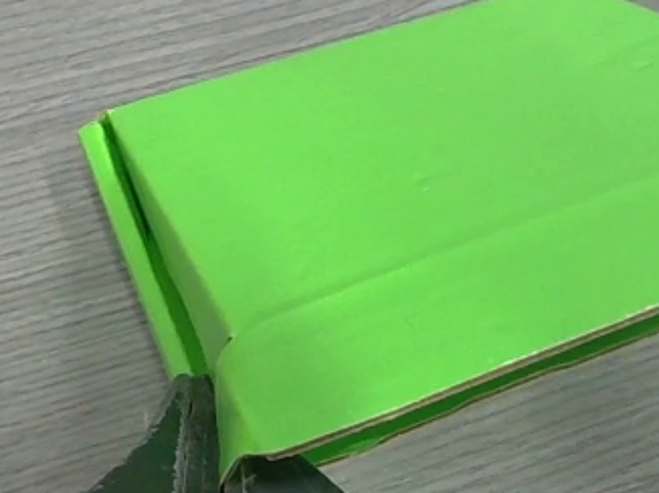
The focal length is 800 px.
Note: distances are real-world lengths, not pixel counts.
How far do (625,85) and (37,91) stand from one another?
13.2cm

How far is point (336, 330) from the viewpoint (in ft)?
0.359

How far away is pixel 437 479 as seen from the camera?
0.180 m

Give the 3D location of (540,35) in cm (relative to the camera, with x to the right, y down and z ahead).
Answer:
(4.3, -4.3, 17.2)

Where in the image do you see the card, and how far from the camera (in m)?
(480, 245), 0.120 m

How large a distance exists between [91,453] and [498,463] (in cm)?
9.2

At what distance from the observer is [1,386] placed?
0.167m

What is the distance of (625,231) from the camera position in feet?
0.393

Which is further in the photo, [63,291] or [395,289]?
[63,291]

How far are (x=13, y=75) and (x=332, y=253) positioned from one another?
0.376 ft

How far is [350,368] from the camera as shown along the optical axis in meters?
0.104

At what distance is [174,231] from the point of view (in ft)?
0.435

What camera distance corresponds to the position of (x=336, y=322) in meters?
0.110

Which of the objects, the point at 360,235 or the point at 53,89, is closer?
the point at 360,235

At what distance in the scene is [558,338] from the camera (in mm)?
106

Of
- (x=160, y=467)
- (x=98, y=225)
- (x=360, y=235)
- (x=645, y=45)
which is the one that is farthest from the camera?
(x=98, y=225)

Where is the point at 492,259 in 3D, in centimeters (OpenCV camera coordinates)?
(2.3, 0.2, 11.7)
